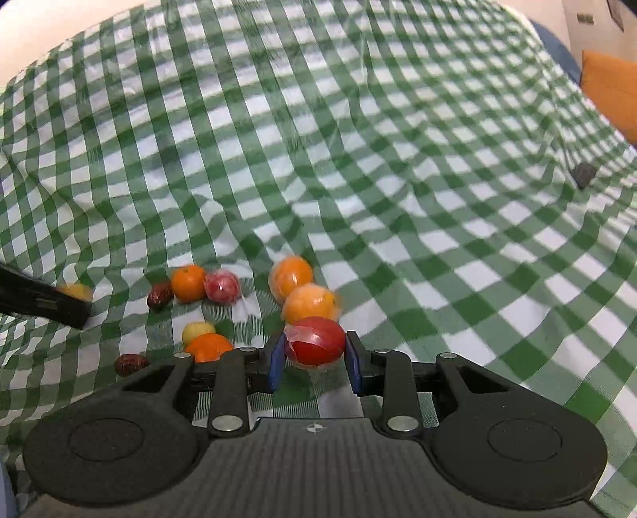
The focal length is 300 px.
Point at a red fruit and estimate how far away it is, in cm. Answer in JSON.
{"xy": [222, 286], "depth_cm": 24.5}
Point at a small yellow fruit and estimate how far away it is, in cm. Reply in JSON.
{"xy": [193, 330], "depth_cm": 20.8}
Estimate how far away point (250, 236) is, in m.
0.311
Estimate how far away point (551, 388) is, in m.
0.122
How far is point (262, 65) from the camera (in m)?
0.398
